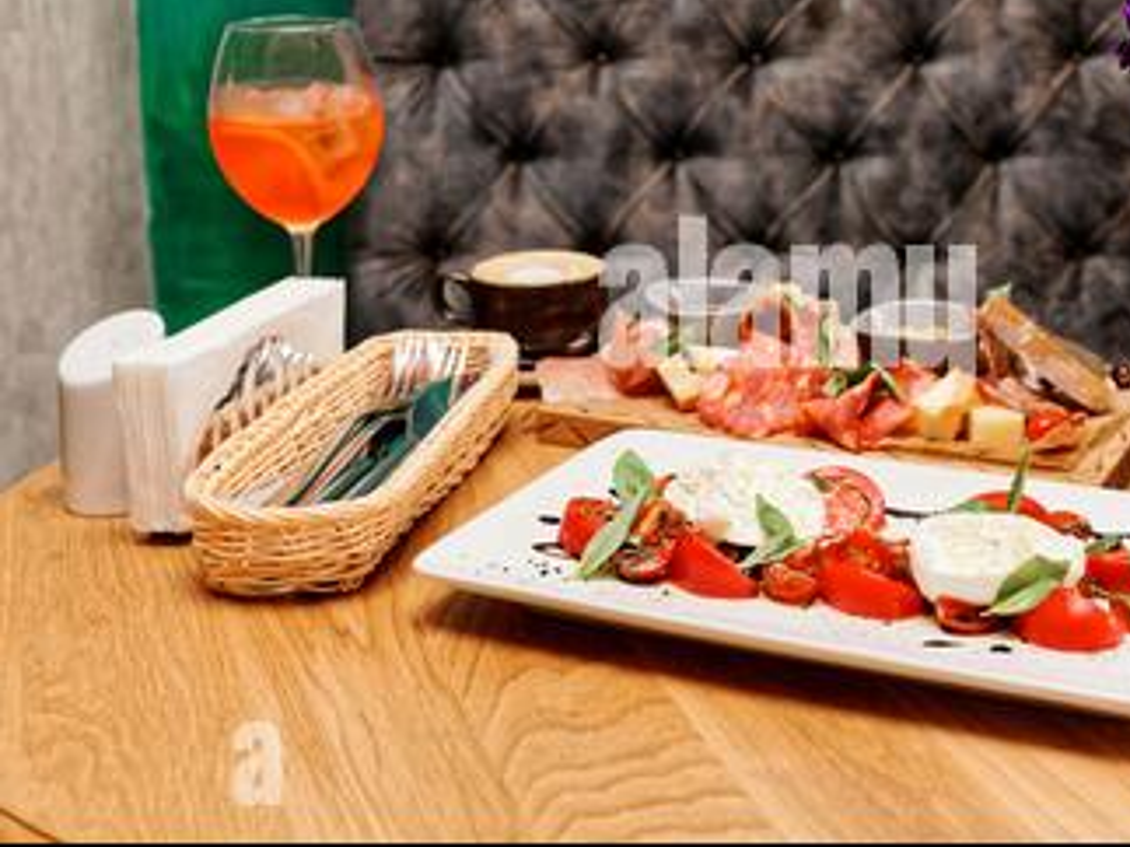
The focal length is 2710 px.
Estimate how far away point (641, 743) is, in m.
1.011
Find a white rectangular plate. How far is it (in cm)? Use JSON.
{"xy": [921, 649], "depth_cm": 103.6}
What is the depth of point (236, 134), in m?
1.411
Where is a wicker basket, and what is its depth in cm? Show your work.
Position in the image: (341, 523)
Edges: (201, 565), (516, 358)
Size in pixels = √((516 - 201)² + (565 - 358)²) = 377 px
Actual size ≈ 15.8 cm
Depth = focal length · actual size / size in pixels = 2710 · 15.8 / 377 = 113.6 cm
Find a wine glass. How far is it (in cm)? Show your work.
Position in the image: (295, 120)
Edges: (285, 15), (309, 274)
Size in pixels = √((309 - 285)² + (274 - 15)²) = 260 px
Actual size ≈ 13.6 cm
Depth = focal length · actual size / size in pixels = 2710 · 13.6 / 260 = 141.8 cm
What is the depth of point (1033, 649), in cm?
104.2
